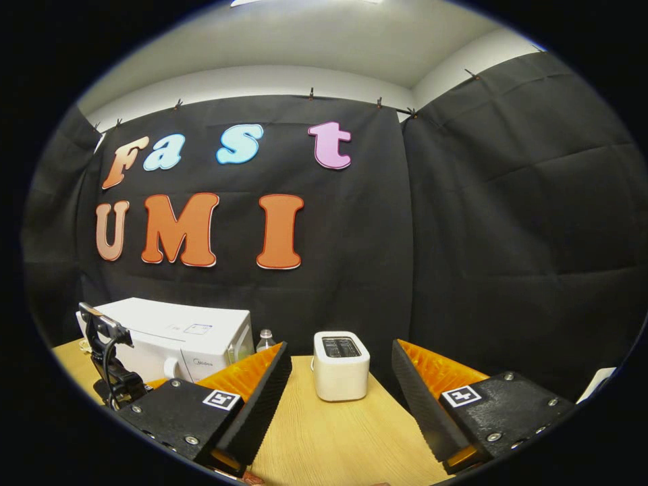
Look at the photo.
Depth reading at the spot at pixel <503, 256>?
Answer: Roughly 0.469 meters.
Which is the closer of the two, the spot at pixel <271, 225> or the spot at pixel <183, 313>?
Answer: The spot at pixel <183, 313>.
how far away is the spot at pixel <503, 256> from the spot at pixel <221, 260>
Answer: Roughly 0.915 meters.
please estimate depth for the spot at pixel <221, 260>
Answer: Roughly 0.697 meters.
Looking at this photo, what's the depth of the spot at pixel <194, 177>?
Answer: Roughly 0.706 meters.
